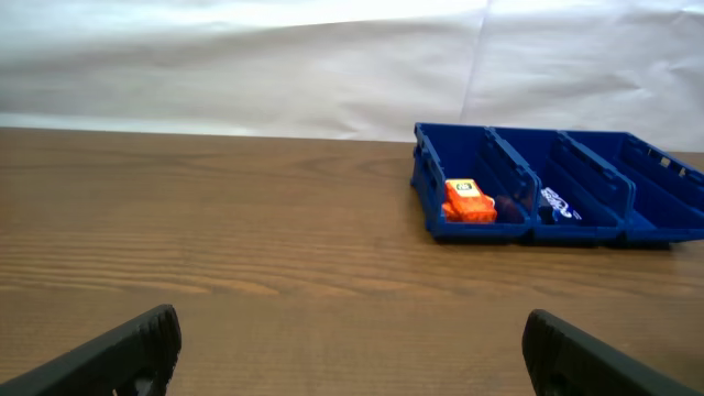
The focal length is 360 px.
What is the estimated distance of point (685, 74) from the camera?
54.9cm

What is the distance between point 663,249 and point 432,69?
365 mm

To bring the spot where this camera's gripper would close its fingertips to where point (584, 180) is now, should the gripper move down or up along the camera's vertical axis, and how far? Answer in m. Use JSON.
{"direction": "up", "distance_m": 0.057}

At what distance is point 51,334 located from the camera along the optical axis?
0.275m

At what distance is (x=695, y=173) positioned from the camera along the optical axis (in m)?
0.373

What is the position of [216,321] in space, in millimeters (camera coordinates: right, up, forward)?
(-106, -101, 293)

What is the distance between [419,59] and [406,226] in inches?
10.48

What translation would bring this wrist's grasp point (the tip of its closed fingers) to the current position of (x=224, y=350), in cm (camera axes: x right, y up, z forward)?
(-9.2, -8.0, 17.5)

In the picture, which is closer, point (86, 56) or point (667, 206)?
point (667, 206)

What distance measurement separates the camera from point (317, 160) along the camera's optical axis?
1.809ft

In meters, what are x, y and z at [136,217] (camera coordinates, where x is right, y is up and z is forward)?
(-0.238, -0.021, 0.407)

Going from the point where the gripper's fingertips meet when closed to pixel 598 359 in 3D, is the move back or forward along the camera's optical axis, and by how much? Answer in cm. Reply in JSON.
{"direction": "back", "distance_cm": 3.0}

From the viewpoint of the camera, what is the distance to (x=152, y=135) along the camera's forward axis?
0.600 m

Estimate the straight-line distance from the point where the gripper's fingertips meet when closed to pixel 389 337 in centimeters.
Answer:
20.9

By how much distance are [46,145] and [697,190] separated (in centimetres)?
85.5

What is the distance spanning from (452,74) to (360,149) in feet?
0.596

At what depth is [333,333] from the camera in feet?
0.947

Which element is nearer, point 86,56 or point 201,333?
point 201,333

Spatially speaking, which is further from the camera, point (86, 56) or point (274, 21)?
point (86, 56)

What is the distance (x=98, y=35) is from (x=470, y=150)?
22.24 inches

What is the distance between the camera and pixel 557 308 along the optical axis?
31.8 cm

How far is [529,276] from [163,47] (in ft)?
1.893

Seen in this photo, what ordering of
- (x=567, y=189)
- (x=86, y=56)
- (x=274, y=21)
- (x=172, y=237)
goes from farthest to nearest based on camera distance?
1. (x=86, y=56)
2. (x=274, y=21)
3. (x=567, y=189)
4. (x=172, y=237)

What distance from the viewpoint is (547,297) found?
330 mm

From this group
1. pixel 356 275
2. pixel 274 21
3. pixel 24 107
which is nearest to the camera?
pixel 356 275

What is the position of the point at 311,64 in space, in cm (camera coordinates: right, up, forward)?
(-4.9, 20.2, 53.4)

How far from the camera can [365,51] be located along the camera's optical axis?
0.522 m
